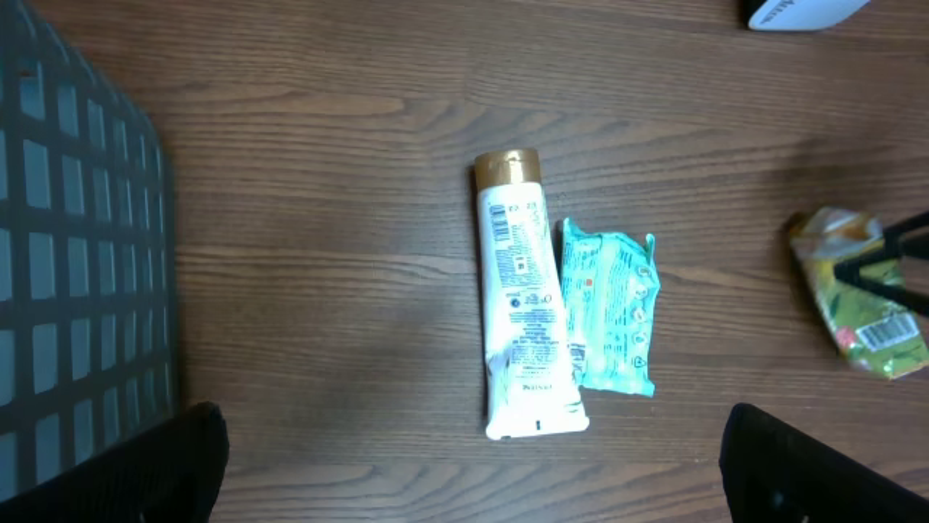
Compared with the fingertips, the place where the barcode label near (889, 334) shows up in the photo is higher.
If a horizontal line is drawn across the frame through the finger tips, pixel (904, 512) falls below it.
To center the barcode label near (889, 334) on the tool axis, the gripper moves 325 mm right and 135 mm down.
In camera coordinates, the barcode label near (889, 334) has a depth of 358 mm.
